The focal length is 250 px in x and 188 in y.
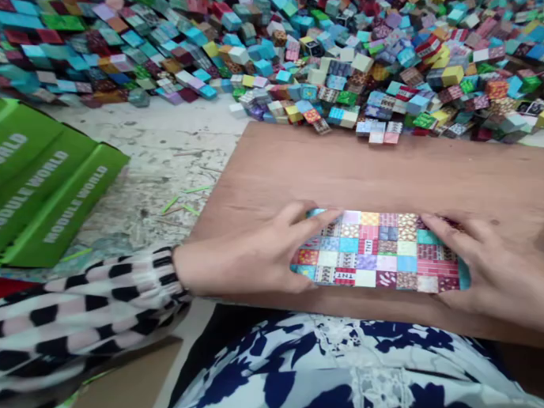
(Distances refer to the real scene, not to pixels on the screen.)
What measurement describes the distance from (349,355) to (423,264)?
0.402 ft

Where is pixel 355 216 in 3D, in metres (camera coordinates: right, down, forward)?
(0.093, 0.019, 0.266)

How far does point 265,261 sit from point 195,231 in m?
0.17

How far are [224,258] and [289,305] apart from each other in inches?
5.50

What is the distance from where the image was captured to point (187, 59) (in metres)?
0.43

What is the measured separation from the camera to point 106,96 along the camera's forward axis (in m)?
0.51

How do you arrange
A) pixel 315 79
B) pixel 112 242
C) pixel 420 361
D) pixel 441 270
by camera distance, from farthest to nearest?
pixel 112 242 > pixel 315 79 > pixel 441 270 > pixel 420 361

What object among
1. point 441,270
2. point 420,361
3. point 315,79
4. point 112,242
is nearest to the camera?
point 420,361

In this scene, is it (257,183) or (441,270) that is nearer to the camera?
(441,270)

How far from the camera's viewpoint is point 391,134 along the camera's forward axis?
323 mm

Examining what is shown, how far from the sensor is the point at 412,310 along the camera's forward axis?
0.25m

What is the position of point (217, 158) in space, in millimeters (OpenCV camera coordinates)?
(-77, -92, 413)

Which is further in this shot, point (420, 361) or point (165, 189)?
point (165, 189)

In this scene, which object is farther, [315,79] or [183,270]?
[315,79]

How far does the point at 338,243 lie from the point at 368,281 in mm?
58

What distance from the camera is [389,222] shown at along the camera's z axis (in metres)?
0.25

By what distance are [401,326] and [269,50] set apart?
1.790 feet

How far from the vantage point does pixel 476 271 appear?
0.18 m

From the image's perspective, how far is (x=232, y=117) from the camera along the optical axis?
1.465ft

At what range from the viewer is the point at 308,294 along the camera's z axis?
0.933 ft

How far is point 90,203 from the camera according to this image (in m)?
0.42

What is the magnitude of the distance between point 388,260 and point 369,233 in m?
0.04

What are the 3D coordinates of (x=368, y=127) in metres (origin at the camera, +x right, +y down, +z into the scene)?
(0.137, -0.145, 0.332)
